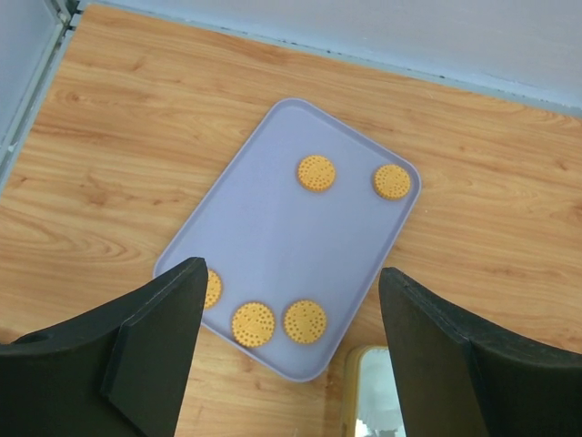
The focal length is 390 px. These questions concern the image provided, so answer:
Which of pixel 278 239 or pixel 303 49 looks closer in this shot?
pixel 278 239

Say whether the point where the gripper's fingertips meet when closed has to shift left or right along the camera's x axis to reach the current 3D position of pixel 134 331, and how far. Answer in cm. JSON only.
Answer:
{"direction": "left", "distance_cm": 3.4}

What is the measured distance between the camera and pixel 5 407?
0.052 metres

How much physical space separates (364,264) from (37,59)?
1.729 feet

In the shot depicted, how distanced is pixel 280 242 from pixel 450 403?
391mm

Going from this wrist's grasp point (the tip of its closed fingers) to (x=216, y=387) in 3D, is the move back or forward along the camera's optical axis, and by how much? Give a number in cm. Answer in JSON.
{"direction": "forward", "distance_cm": 26.7}

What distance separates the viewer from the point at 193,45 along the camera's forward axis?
0.549 m

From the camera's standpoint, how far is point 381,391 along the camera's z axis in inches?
16.29

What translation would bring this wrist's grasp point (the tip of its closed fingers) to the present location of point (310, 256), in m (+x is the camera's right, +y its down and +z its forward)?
(0.023, 0.025, 0.320)

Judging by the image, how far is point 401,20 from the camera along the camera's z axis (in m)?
0.515

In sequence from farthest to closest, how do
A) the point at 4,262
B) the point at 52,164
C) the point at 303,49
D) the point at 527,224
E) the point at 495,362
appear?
the point at 303,49
the point at 527,224
the point at 52,164
the point at 4,262
the point at 495,362

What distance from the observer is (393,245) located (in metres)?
0.488

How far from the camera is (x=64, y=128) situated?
1.606 feet

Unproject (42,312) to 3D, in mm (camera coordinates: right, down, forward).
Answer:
(-269, 102, 421)

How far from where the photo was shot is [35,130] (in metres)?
0.485

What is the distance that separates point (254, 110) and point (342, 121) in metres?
0.120

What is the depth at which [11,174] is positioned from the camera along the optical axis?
0.464 metres

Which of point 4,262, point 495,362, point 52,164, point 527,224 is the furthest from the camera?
point 527,224

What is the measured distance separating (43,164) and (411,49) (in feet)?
1.675

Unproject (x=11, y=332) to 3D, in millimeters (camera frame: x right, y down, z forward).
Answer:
(-296, 121, 412)

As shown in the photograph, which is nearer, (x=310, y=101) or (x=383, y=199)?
(x=383, y=199)

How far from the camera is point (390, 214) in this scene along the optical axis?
496 mm

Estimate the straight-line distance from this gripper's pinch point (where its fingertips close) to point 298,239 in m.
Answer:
0.324

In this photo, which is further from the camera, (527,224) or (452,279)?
(527,224)

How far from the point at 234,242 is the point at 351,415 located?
0.224m

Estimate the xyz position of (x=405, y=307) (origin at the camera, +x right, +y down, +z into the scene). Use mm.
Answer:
(34, 26, 115)

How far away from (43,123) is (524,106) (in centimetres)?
66.3
